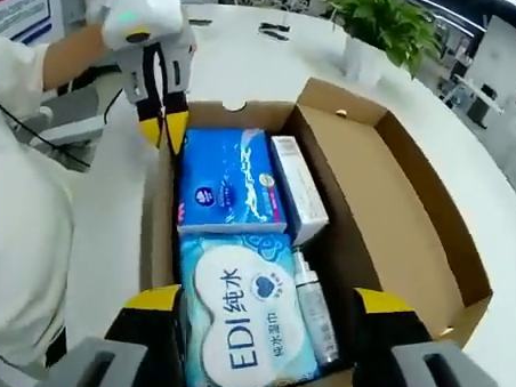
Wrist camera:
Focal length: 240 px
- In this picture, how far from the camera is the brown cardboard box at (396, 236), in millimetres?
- ~196 mm
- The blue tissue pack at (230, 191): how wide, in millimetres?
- ~94 mm
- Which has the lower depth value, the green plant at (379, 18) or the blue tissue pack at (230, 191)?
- the blue tissue pack
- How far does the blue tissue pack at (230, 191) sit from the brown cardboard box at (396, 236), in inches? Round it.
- ~6 in
